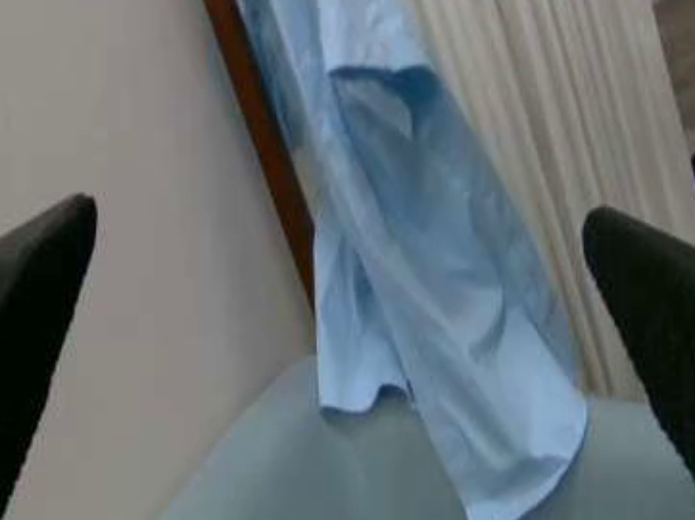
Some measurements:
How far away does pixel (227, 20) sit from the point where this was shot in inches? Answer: Approximately 35.0 inches
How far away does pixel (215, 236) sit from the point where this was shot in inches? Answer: Approximately 33.8 inches
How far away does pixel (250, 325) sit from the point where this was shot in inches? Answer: Approximately 34.7 inches
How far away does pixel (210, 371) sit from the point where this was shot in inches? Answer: Approximately 31.3 inches
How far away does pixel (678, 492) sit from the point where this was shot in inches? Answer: Approximately 27.7 inches
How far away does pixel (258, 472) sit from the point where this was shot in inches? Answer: Approximately 31.2 inches
